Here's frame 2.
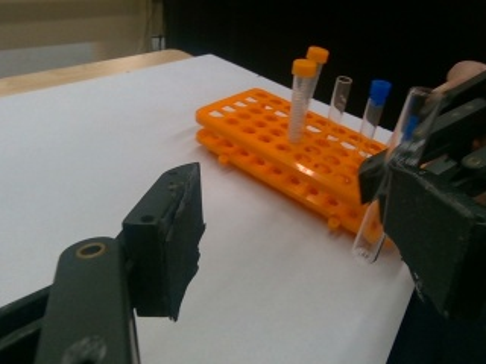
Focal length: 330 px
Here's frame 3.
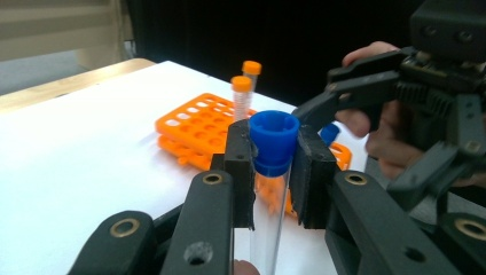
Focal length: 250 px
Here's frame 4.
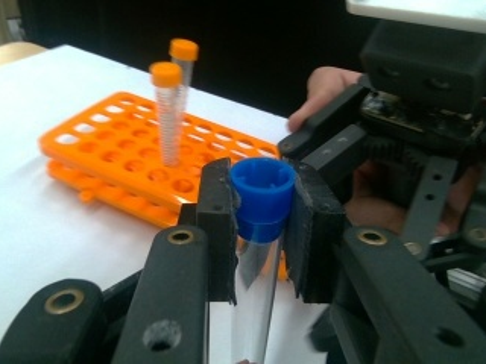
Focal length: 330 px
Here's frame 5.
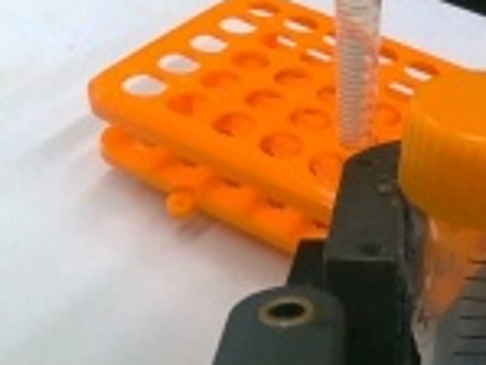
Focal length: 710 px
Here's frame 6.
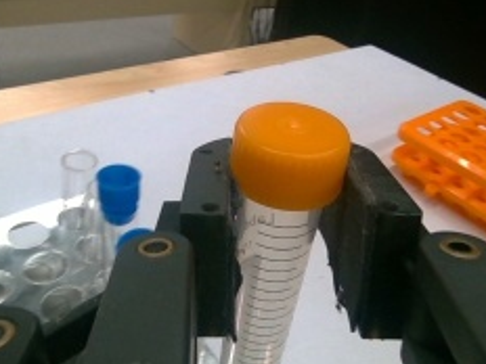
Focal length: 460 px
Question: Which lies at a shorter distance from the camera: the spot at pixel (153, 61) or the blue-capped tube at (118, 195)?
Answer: The blue-capped tube at (118, 195) is closest.

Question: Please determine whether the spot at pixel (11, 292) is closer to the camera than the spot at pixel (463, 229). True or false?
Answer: true

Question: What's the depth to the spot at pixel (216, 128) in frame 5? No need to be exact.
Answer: It's roughly 0.30 m from the lens.

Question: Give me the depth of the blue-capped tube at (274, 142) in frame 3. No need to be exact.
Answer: 0.09 m.

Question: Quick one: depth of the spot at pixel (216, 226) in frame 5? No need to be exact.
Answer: Looks like 0.32 m.

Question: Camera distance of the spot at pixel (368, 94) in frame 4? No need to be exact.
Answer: Roughly 0.17 m.

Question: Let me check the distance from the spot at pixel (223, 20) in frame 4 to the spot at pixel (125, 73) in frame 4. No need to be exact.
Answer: 0.63 m

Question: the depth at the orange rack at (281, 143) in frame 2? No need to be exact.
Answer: Close to 0.34 m.

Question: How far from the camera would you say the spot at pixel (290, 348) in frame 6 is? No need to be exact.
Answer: Somewhere near 0.27 m.

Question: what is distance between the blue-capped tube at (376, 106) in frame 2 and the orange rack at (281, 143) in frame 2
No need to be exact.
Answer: The distance is about 0.10 m.

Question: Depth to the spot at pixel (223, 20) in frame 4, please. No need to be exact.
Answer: Looks like 1.01 m.

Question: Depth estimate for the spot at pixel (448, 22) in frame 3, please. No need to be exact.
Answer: Its depth is about 0.13 m.

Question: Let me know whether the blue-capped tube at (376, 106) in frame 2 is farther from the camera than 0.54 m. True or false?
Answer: false

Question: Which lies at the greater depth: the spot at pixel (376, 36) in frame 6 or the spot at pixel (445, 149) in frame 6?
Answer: The spot at pixel (376, 36) in frame 6 is further away.

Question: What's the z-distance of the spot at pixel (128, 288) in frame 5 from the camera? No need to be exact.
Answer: Its depth is about 0.29 m.

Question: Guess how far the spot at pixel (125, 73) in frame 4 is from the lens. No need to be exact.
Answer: Depth: 0.49 m.

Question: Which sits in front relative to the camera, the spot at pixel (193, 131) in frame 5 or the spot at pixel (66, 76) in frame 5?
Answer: The closer one is the spot at pixel (193, 131) in frame 5.

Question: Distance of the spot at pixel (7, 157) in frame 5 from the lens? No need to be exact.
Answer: Roughly 0.35 m from the viewpoint.

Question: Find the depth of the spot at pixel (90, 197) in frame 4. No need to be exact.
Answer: Depth: 0.27 m.

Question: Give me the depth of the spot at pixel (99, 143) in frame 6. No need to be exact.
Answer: Roughly 0.40 m from the viewpoint.

